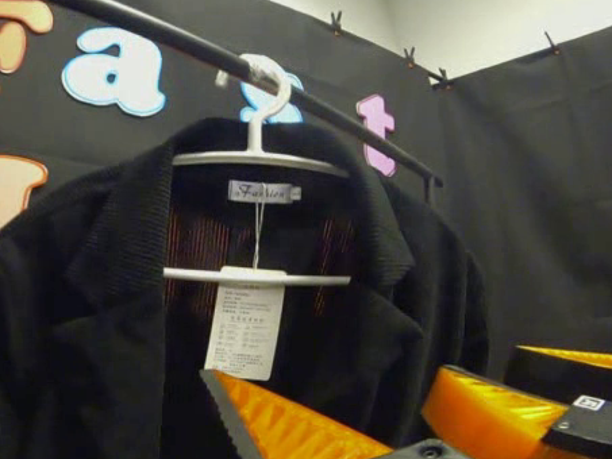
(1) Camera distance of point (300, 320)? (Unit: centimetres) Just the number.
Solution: 32.9
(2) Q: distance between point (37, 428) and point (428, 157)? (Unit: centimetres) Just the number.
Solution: 152.0
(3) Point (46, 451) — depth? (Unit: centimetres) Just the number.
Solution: 24.5
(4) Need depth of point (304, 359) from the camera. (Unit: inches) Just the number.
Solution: 12.6
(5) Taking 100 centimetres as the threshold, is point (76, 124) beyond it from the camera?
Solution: no
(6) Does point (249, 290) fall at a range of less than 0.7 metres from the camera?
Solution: yes
